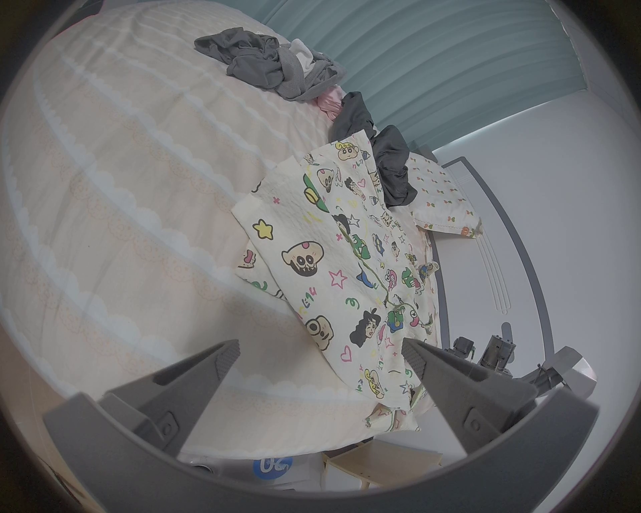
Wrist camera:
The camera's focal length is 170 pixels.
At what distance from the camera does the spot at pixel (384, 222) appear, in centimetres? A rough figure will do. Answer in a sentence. The spot at pixel (384, 222) lies at roughly 42 cm from the camera.
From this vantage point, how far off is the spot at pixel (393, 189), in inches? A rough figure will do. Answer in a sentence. The spot at pixel (393, 189) has a depth from the camera of 16 in.
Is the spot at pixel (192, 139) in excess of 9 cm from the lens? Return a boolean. true
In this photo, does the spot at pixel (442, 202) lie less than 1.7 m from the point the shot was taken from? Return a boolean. true
